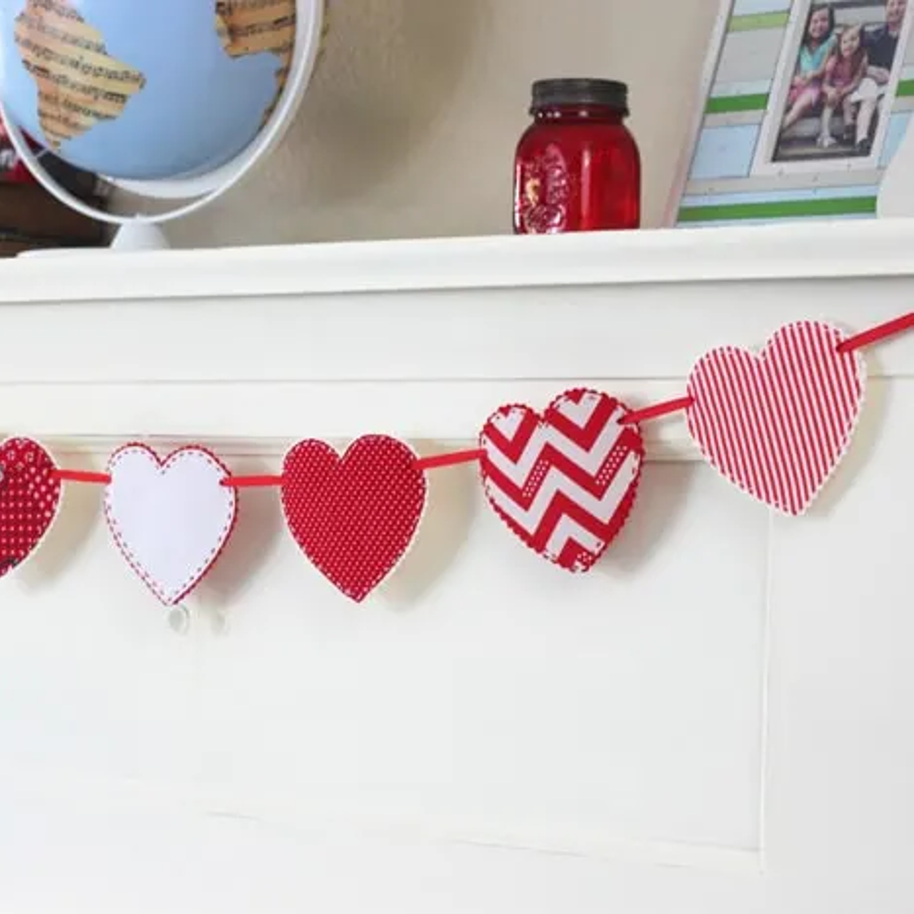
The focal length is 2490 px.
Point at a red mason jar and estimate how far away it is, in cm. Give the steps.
Location: (576, 161)
Endpoints: (570, 229), (584, 79)
Size in the image = sqrt((584 - 570)**2 + (229 - 79)**2) = 151 px
Physical size ~ 9.8 cm
Depth = focal length * physical size / size in the image = 2490 * 9.8 / 151 = 161.6 cm
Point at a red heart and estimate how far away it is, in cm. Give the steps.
Location: (777, 411)
Endpoints: (727, 476), (840, 331)
Size in the image = sqrt((840 - 727)**2 + (476 - 331)**2) = 184 px
Physical size ~ 10.5 cm
Depth = focal length * physical size / size in the image = 2490 * 10.5 / 184 = 142.1 cm
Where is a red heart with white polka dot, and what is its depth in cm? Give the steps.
Location: (353, 507)
Endpoints: (349, 447), (361, 601)
Size in the image = sqrt((361 - 349)**2 + (601 - 447)**2) = 154 px
Physical size ~ 9.5 cm
Depth = focal length * physical size / size in the image = 2490 * 9.5 / 154 = 153.6 cm
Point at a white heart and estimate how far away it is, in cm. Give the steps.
Location: (169, 515)
Endpoints: (149, 449), (182, 597)
Size in the image = sqrt((182 - 149)**2 + (597 - 449)**2) = 152 px
Physical size ~ 9.6 cm
Depth = focal length * physical size / size in the image = 2490 * 9.6 / 152 = 157.3 cm
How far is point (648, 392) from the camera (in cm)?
146.8
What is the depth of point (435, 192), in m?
1.87
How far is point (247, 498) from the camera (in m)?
1.58
